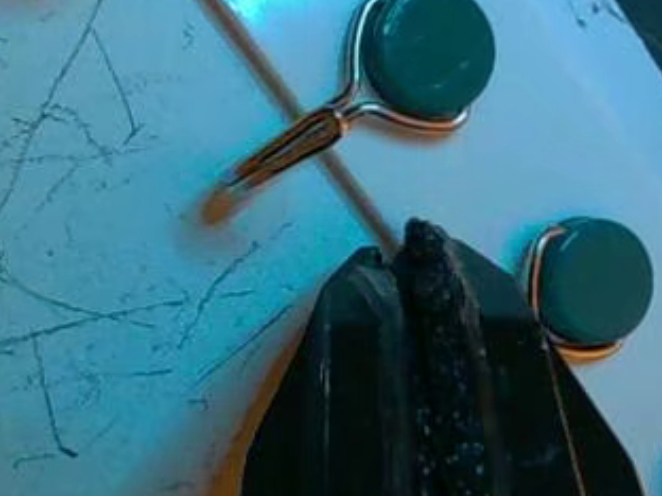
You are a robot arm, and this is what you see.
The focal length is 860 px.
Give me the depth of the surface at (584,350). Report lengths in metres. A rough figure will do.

0.13 metres.

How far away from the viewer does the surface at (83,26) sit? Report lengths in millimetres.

That's 106 millimetres.

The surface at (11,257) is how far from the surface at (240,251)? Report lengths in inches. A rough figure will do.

Around 1 inch, point to point.

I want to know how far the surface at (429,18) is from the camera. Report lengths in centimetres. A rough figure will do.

Depth: 11 centimetres.

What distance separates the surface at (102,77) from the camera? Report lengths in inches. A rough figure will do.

Roughly 4 inches from the viewpoint.

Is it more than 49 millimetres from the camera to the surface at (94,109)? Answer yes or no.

Yes.

